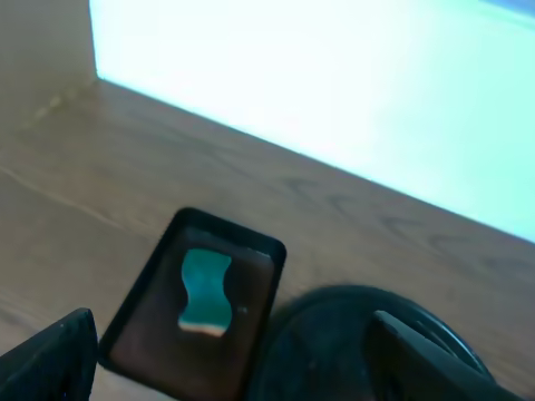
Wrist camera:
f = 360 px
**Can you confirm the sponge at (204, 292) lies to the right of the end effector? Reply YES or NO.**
NO

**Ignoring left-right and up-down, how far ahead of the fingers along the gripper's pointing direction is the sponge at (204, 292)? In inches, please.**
12.8

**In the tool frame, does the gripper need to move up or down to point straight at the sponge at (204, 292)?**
down

